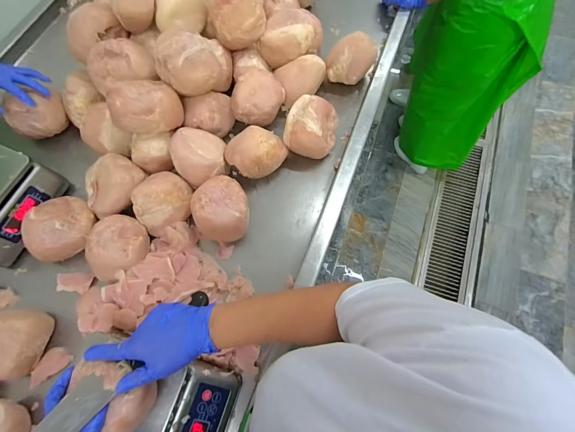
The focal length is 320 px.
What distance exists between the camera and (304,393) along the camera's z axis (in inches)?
11.52

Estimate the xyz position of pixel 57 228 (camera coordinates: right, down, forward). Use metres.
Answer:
(-0.479, 0.026, 0.668)

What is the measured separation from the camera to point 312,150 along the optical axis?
71.3 centimetres

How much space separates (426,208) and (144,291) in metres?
1.40

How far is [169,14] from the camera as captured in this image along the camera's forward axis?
69.8 cm

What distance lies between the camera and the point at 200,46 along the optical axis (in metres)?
0.65

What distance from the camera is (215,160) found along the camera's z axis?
0.70m

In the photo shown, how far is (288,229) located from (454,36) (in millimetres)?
892

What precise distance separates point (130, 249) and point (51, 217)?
0.19 metres

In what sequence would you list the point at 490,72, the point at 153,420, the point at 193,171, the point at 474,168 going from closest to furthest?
the point at 153,420 → the point at 193,171 → the point at 490,72 → the point at 474,168

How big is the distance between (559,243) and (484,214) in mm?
337

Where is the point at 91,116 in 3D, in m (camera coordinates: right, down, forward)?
(-0.455, -0.231, 0.744)

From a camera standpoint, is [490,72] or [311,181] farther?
[490,72]

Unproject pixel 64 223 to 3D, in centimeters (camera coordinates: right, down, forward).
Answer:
(-46.9, 1.7, 67.3)

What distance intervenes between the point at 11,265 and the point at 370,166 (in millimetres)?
1481

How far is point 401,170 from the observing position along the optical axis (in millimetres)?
1686

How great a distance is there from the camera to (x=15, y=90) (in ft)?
2.34

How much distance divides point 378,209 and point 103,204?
125.5 centimetres

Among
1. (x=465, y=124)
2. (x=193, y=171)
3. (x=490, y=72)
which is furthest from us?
(x=465, y=124)

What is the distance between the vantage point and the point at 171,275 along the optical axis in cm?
64.8

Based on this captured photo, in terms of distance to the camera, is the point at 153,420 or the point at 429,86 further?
the point at 429,86

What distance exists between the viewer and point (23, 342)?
58.9 centimetres

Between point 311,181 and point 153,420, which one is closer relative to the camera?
point 153,420
